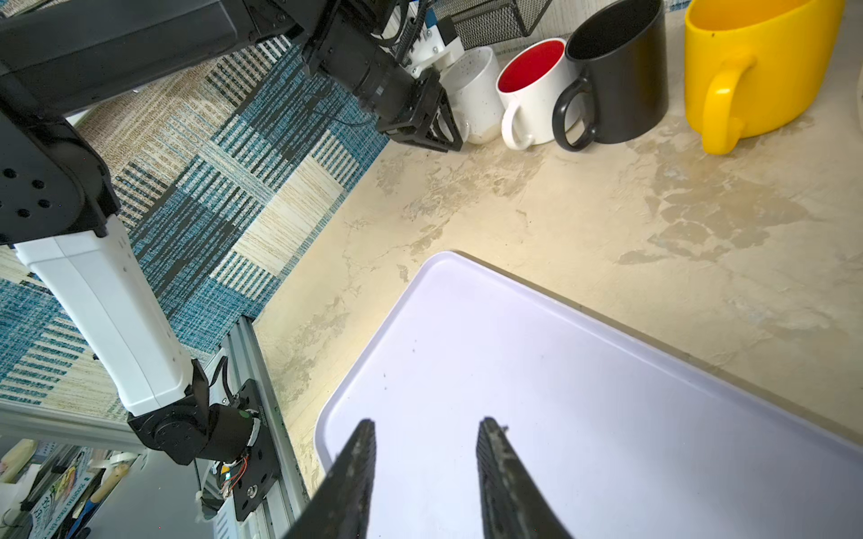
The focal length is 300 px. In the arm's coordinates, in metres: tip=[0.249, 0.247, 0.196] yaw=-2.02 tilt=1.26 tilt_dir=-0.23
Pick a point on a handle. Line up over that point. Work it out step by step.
Handle: at (720, 126)
Going straight down, the gripper lands at: (569, 498)
Error right in the image ~ 0.180 m
Error up in the image ~ 0.189 m
Image right, in the arm's axes = (cos(yaw), sin(yaw)) = (cos(-2.02), sin(-2.02)) = (-0.434, -0.901)
Image up, in the arm's axes = (-sin(yaw), cos(yaw)) = (0.901, -0.434)
Move = error right * image right + error up * image up = 0.180 * (-0.434, -0.901) + 0.189 * (0.901, -0.434) = (0.092, -0.244) m
Goal = tip + move = (0.249, 0.247) + (0.092, -0.244) = (0.341, 0.003) m
Distance to move = sqrt(0.092**2 + (-0.244)**2) = 0.261 m
Lined up before the move (within 0.02 m)? 0.261 >= 0.02, so no
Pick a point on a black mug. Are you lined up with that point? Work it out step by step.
Black mug: at (627, 85)
Going straight down, the gripper lands at: (569, 498)
Error right in the image ~ 0.157 m
Error up in the image ~ 0.280 m
Image right, in the arm's axes = (cos(yaw), sin(yaw)) = (cos(-2.02), sin(-2.02)) = (-0.434, -0.901)
Image up, in the arm's axes = (-sin(yaw), cos(yaw)) = (0.901, -0.434)
Move = error right * image right + error up * image up = 0.157 * (-0.434, -0.901) + 0.280 * (0.901, -0.434) = (0.184, -0.263) m
Goal = tip + move = (0.249, 0.247) + (0.184, -0.263) = (0.433, -0.016) m
Distance to move = sqrt(0.184**2 + (-0.263)**2) = 0.321 m
Lined up (within 0.02 m)? 0.321 >= 0.02, so no
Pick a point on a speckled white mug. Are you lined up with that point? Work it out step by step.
Speckled white mug: at (474, 105)
Going straight down, the gripper lands at: (569, 498)
Error right in the image ~ 0.018 m, after correcting for the viewing angle (in raw pixels, the point is left of the landing spot)
Error up in the image ~ 0.402 m
Image right, in the arm's axes = (cos(yaw), sin(yaw)) = (cos(-2.02), sin(-2.02)) = (-0.434, -0.901)
Image up, in the arm's axes = (-sin(yaw), cos(yaw)) = (0.901, -0.434)
Move = error right * image right + error up * image up = 0.018 * (-0.434, -0.901) + 0.402 * (0.901, -0.434) = (0.354, -0.191) m
Goal = tip + move = (0.249, 0.247) + (0.354, -0.191) = (0.603, 0.056) m
Distance to move = sqrt(0.354**2 + (-0.191)**2) = 0.402 m
Lined up (within 0.02 m)? 0.402 >= 0.02, so no
